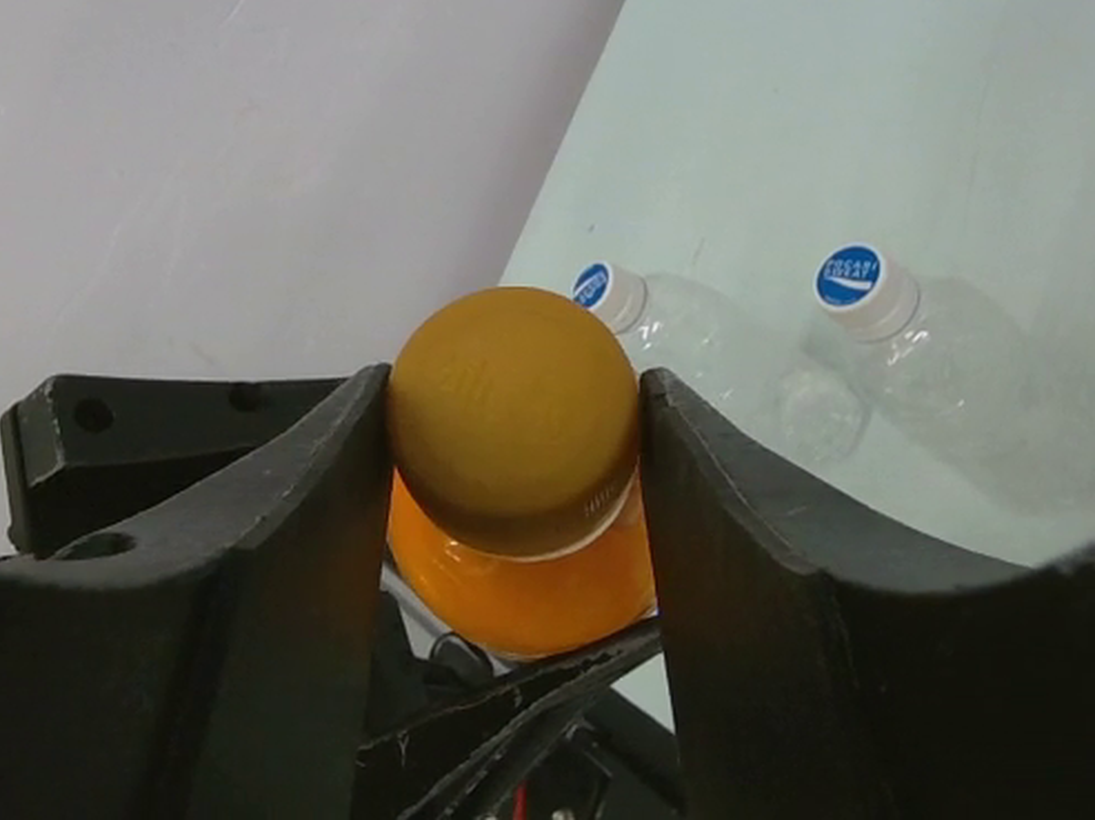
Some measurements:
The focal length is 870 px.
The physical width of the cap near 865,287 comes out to 4 centimeters.
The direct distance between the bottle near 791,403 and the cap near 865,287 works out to 20 centimeters.
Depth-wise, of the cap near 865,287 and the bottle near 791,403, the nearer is the cap.
